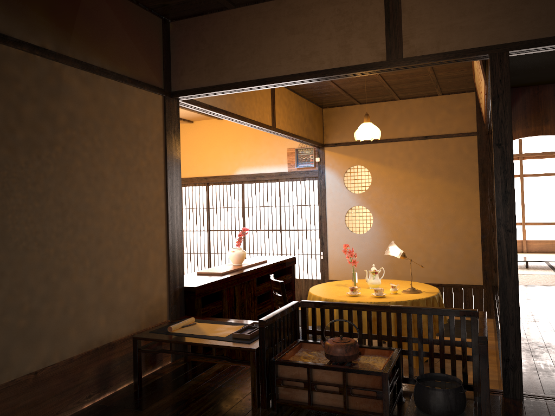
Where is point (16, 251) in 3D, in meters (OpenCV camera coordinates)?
(-1.33, 0.29, 2.45)

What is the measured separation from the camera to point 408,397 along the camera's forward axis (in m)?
2.81

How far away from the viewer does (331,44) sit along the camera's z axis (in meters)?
3.21

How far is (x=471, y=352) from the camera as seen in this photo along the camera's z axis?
4970 mm

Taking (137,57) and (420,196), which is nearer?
(137,57)

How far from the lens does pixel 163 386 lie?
3.10m

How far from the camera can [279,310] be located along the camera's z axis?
297 centimetres

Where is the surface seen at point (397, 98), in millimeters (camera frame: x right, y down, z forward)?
(1677, -1339, 6712)

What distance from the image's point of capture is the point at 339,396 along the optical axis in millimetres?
2513

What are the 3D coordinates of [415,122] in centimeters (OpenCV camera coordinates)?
(195, -101, 676)

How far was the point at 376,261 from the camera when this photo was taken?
274 inches

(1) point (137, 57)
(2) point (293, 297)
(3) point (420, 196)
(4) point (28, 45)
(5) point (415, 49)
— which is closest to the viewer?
(4) point (28, 45)

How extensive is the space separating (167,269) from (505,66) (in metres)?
2.65

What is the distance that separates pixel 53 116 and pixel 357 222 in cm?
739

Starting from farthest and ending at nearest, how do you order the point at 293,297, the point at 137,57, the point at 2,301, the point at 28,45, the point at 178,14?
the point at 293,297 > the point at 178,14 > the point at 137,57 > the point at 28,45 > the point at 2,301

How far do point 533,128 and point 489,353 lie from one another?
9.88 feet

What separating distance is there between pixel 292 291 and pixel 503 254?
3.18 metres

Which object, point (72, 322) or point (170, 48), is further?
point (170, 48)

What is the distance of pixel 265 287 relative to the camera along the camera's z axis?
16.3 feet

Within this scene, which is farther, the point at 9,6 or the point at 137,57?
the point at 137,57

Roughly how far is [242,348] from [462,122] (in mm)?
4993

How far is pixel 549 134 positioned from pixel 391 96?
206 cm

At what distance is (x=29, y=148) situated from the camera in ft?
8.35
